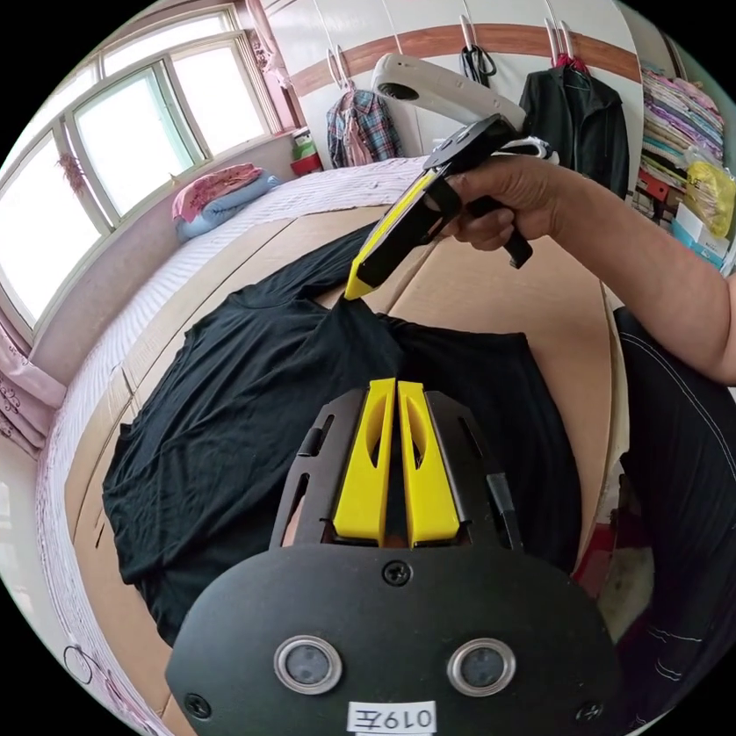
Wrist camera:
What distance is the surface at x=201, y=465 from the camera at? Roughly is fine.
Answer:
Depth: 28 cm.
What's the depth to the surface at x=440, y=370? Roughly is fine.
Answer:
Around 25 cm.
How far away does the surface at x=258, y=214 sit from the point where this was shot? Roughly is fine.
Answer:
Roughly 118 cm.
